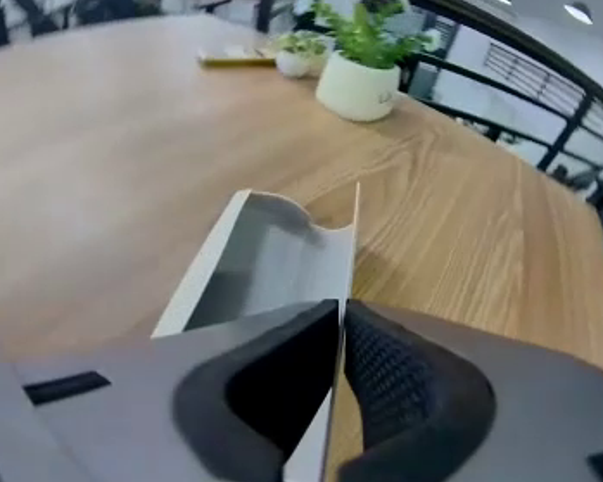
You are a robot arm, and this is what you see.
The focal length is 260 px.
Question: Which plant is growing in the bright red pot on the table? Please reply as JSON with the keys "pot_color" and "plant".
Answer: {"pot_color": "white, not red", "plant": "a leafy green plant, exact kind unclear"}

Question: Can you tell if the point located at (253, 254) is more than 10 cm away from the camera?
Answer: Yes

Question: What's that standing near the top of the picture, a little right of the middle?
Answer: It's a potted plant with green leaves.

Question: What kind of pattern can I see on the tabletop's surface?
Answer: It has a wood grain pattern with streaky, curving lines.

